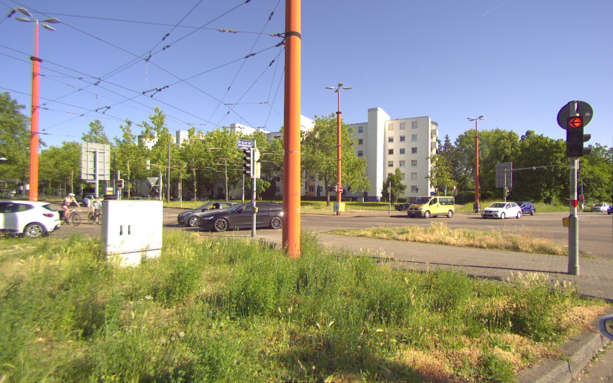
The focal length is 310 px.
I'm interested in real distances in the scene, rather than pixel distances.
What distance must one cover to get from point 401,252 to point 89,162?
102 ft

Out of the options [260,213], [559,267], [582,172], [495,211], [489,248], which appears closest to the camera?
[559,267]

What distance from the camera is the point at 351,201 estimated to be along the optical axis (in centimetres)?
6415

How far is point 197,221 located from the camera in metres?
18.4

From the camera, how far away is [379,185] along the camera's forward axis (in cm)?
7138

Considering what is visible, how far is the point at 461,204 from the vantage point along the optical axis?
52723mm

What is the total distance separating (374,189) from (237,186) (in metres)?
32.8

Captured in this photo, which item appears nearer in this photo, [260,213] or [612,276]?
[612,276]

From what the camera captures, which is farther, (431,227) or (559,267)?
(431,227)

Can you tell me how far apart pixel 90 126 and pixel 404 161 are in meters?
62.5

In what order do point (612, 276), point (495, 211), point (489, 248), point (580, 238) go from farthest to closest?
1. point (495, 211)
2. point (580, 238)
3. point (489, 248)
4. point (612, 276)

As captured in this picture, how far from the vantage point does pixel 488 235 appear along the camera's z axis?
1063 cm

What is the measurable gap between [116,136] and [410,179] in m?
57.8

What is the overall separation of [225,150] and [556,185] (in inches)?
2685

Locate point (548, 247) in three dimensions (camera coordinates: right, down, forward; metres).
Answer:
(7.11, 1.54, 9.31)

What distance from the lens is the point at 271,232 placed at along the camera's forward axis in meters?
13.3

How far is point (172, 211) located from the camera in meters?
31.1

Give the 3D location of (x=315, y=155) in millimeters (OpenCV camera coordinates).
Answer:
(1200, -6080, 52349)

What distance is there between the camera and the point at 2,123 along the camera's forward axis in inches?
2135

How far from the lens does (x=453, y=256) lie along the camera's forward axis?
809 centimetres

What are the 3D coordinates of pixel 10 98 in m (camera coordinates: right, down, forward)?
(-52.81, -16.28, 55.60)

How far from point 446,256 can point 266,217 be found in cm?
1030

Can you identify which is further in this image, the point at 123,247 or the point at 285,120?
the point at 285,120
